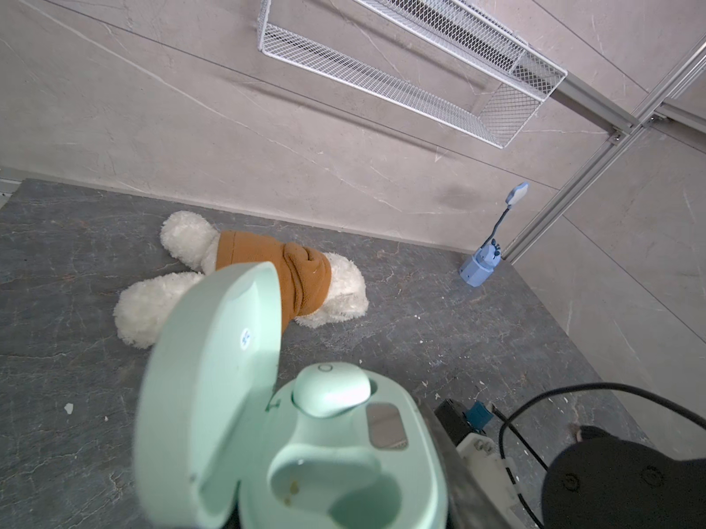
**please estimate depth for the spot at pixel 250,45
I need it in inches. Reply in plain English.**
The spot at pixel 250,45 lies at roughly 16.6 in from the camera.

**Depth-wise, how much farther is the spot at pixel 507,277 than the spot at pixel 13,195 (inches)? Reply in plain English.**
Seen from the camera, the spot at pixel 507,277 lies further off than the spot at pixel 13,195 by about 17.8 in.

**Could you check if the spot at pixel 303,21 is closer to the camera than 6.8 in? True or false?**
false

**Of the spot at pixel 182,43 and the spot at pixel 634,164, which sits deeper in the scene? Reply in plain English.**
Between the spot at pixel 182,43 and the spot at pixel 634,164, the one lying at greater depth is the spot at pixel 634,164.

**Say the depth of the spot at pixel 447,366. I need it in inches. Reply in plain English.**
The spot at pixel 447,366 is at a depth of 20.8 in.

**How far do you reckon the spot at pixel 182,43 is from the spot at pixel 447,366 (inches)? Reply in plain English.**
The actual distance between the spot at pixel 182,43 and the spot at pixel 447,366 is close to 24.7 in.

